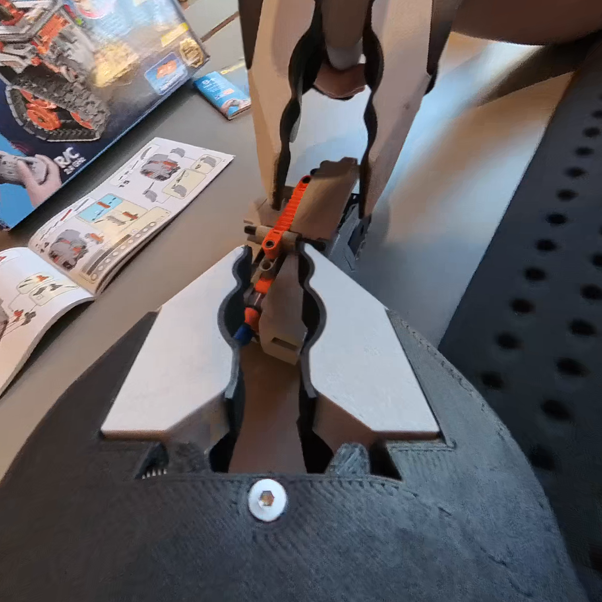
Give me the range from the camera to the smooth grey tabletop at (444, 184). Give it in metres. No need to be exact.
0.24 meters
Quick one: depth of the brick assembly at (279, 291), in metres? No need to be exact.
0.16 meters
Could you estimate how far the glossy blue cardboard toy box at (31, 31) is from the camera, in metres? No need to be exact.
0.26 meters
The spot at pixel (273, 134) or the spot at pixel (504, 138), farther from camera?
the spot at pixel (504, 138)
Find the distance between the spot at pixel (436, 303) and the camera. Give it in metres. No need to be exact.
0.20 meters
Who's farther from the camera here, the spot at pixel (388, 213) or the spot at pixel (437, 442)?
the spot at pixel (388, 213)
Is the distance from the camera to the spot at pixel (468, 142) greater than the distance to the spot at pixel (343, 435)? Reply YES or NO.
YES
